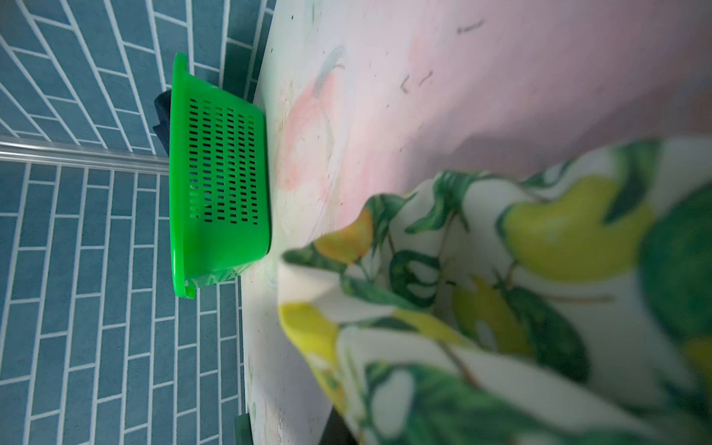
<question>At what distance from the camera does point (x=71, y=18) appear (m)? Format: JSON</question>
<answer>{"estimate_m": 0.304}</answer>
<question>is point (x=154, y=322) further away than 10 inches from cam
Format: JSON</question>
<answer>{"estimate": true}</answer>
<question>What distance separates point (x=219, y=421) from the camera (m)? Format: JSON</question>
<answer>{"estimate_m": 0.561}</answer>
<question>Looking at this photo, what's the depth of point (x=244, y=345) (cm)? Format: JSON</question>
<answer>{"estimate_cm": 53.2}</answer>
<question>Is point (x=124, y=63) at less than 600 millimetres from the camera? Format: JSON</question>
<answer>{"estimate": true}</answer>
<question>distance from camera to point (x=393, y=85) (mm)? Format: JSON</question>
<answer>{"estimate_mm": 112}</answer>
